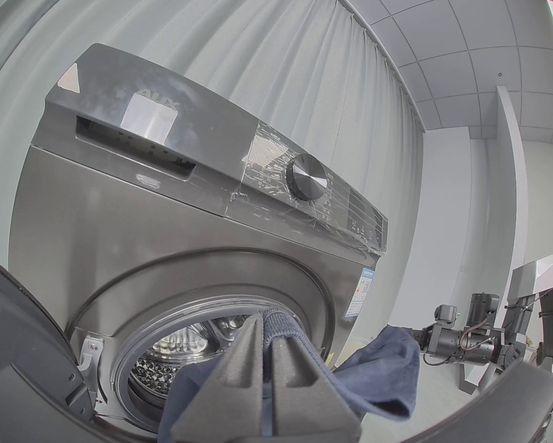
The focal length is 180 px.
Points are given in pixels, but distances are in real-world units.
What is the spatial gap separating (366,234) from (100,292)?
399mm

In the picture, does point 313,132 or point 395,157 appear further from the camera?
point 395,157

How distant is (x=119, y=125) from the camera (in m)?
0.109

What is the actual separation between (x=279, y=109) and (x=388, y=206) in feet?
3.946

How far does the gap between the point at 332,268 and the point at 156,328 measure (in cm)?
26.1

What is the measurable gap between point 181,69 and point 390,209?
170.1 cm

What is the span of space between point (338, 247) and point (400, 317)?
94.44 inches

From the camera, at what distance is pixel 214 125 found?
162 millimetres

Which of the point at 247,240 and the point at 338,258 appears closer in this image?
the point at 247,240

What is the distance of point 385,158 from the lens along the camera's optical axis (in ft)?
4.277

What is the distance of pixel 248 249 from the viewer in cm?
20.8

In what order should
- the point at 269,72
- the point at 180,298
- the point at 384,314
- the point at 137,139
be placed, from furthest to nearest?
the point at 384,314 → the point at 269,72 → the point at 180,298 → the point at 137,139

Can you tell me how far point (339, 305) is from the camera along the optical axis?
1.084ft

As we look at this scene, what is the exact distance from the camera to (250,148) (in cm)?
18.6

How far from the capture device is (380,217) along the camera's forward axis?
375 millimetres

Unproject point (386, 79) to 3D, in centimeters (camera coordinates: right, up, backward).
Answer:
(113.1, 141.0, -141.2)

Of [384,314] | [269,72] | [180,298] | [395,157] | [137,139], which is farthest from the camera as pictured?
[384,314]

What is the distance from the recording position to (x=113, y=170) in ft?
0.393

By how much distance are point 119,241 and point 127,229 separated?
0.046 feet

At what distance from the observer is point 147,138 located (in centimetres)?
12.5

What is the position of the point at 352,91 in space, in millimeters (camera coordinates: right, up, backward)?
(522, 858, -1032)

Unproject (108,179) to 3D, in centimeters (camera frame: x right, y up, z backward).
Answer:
(-14.3, 3.6, -11.9)

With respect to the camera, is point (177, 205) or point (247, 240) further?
point (247, 240)
